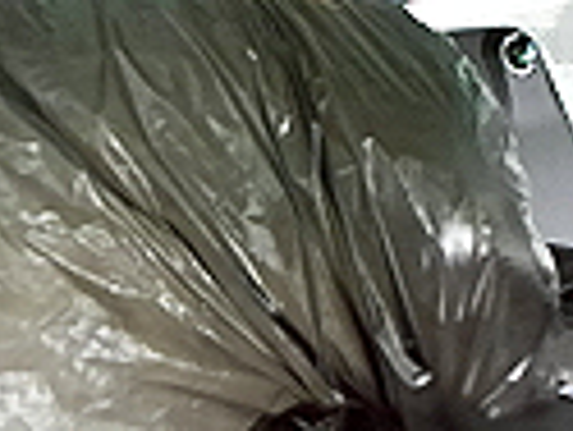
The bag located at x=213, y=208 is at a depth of 134 mm.
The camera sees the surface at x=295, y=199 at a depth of 136 mm.
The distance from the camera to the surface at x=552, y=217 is 533 mm.
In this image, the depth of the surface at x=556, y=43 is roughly 949 mm.
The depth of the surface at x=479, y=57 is 537 mm.
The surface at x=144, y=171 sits 137 mm from the camera.
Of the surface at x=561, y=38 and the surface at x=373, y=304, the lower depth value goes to the surface at x=373, y=304.
